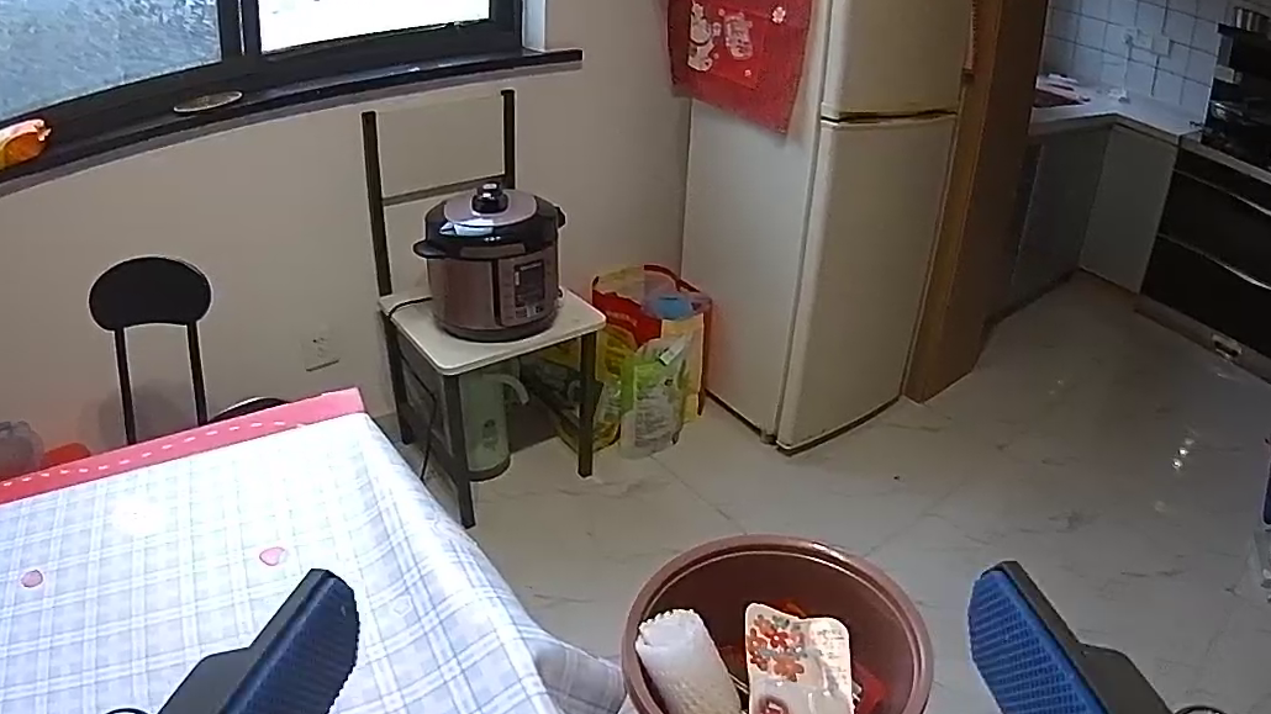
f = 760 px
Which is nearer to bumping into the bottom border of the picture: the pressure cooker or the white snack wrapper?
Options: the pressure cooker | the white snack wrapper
the white snack wrapper
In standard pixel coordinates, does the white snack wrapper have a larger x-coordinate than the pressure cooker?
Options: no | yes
yes
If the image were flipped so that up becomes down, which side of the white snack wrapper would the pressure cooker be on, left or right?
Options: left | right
left
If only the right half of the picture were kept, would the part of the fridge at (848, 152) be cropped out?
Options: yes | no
no
